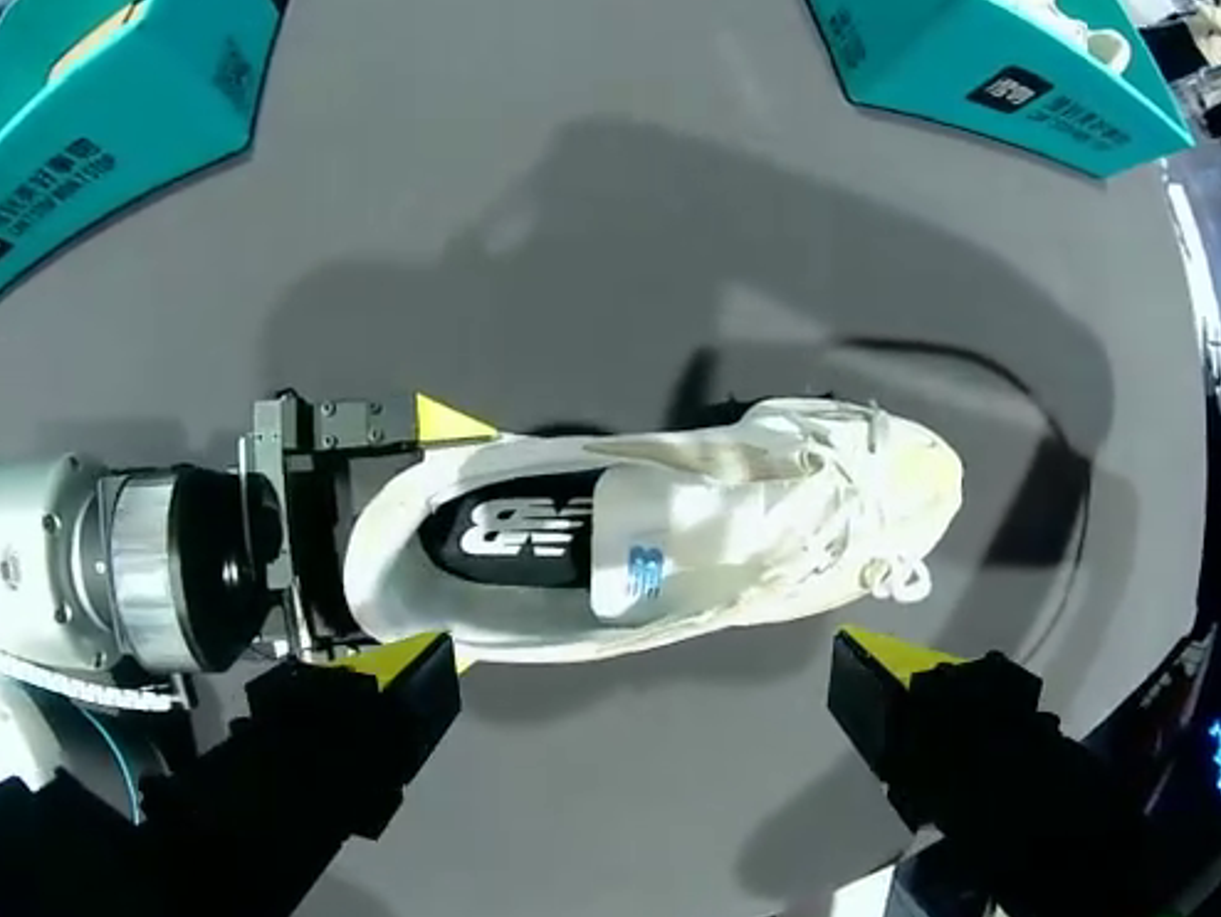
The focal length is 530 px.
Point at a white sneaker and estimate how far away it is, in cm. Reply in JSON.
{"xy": [552, 549], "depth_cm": 22.2}
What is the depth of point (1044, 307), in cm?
32.0
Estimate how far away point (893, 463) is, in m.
0.216
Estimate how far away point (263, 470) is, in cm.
16.6
